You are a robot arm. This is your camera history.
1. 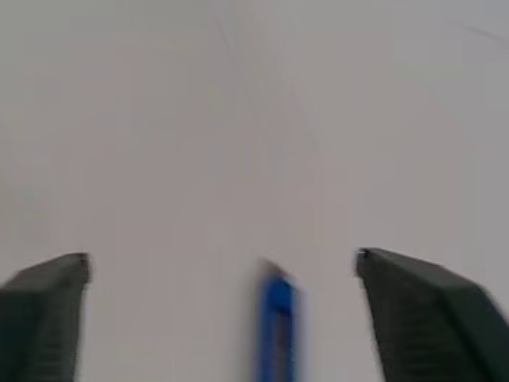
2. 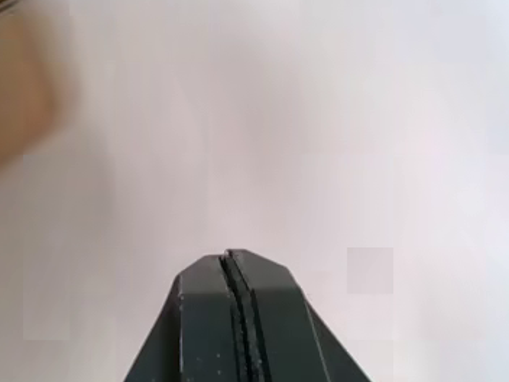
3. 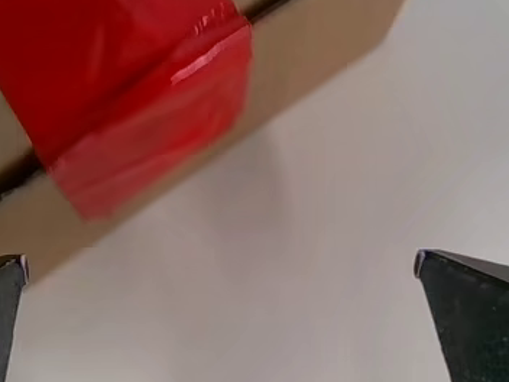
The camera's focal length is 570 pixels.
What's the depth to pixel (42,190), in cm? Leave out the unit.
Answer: 10.9
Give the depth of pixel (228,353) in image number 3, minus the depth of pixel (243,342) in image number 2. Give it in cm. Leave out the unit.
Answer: 8.1
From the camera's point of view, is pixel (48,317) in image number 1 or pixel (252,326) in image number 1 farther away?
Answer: pixel (252,326) in image number 1
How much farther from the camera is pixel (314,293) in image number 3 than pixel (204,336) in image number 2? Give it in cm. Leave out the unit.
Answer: 8.5
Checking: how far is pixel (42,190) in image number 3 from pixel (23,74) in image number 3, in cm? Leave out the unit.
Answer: 2.2
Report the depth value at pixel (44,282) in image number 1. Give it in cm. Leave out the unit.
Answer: 7.6
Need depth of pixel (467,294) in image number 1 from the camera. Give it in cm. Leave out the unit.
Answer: 7.7
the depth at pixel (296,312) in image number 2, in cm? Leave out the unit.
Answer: 7.0
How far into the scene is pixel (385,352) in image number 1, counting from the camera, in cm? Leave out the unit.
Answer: 9.3
